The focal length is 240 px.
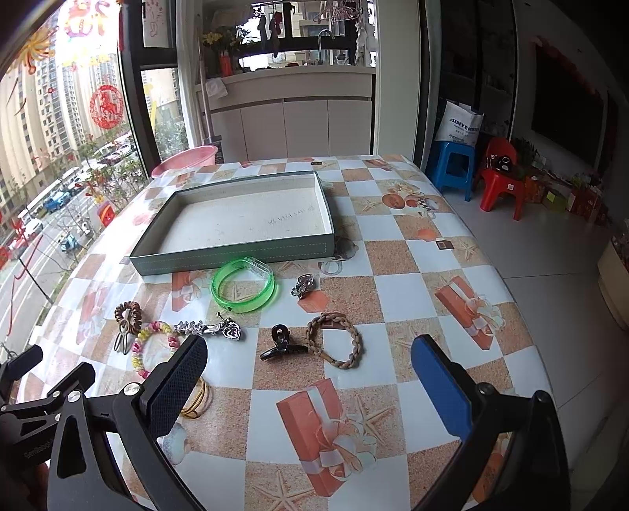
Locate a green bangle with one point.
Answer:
(244, 285)

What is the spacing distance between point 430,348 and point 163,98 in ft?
5.860

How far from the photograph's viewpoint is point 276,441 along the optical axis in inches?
6.14

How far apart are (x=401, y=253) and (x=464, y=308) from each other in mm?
112

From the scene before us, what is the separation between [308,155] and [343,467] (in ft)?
5.595

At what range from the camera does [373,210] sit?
0.384 m

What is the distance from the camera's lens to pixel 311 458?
144 mm

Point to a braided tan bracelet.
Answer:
[334, 340]

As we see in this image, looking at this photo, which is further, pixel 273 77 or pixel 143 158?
pixel 273 77

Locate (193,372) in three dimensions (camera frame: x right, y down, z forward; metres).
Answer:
(-0.050, 0.045, 0.089)

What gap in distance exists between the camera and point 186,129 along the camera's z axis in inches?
52.67

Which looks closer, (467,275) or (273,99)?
(467,275)

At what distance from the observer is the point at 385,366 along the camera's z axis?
20.0cm

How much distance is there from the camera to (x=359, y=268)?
29.1cm

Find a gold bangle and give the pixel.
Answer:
(197,397)

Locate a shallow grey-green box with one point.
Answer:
(236, 256)

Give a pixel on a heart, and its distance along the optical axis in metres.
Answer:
(212, 328), 0.231 metres

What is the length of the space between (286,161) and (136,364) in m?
0.555

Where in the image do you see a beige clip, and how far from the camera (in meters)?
[128, 315], 0.227 meters

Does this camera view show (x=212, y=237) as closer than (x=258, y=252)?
No

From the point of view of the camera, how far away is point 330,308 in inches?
9.88

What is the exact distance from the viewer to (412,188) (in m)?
0.429

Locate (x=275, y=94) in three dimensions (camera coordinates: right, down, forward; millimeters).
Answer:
(-208, -1105, 1236)
